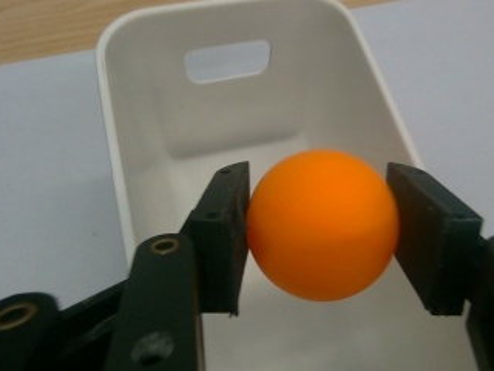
Let's figure out how wide the orange ball is.
a. 0.041m b. 0.028m c. 0.059m d. 0.084m
-> a.
i need the depth for the orange ball
a. 0.082m b. 0.168m c. 0.242m d. 0.117m
-> a.
